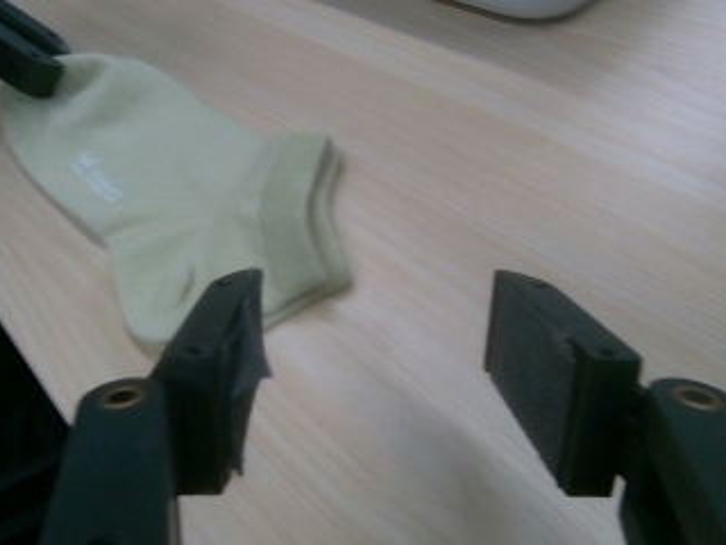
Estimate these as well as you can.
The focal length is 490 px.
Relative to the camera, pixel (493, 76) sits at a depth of 0.219 meters.
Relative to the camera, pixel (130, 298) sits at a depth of 0.178 meters.
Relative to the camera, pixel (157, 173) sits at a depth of 0.215 meters.
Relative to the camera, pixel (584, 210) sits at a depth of 0.175 meters.
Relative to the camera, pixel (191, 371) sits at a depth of 0.067 meters.
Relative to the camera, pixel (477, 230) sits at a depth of 0.175 meters.
